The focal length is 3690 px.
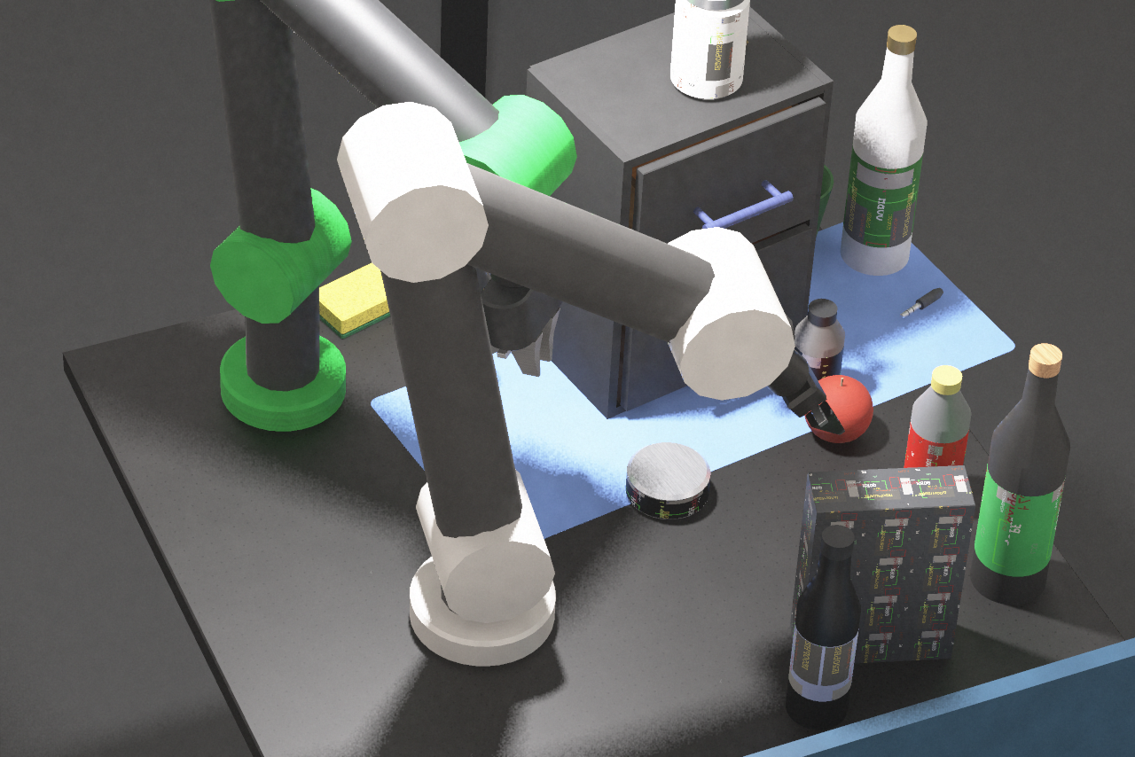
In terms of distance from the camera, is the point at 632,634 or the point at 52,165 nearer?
the point at 632,634

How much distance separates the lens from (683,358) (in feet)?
10.939

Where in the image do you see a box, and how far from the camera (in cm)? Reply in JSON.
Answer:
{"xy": [895, 553], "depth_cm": 349.8}

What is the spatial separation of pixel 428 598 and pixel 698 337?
1.465 ft

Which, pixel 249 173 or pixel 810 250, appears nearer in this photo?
pixel 249 173

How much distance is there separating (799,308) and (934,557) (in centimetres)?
47.0

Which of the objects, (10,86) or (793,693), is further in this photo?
(10,86)

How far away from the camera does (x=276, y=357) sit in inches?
148.46

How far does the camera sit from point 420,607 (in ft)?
11.749

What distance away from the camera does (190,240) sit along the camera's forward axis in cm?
537.2

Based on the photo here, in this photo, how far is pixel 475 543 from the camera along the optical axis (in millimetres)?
3481

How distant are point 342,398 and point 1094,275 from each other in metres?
1.863

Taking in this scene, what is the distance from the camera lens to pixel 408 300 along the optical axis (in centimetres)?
327.7

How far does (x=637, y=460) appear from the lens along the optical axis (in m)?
3.746

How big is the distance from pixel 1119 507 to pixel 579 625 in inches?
62.99

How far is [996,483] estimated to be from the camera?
357.6 centimetres

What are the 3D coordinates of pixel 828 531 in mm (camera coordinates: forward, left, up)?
(3402, -240, -141)

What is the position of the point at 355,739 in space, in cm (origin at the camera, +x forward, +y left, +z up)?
(349.8, 20.1, -34.2)
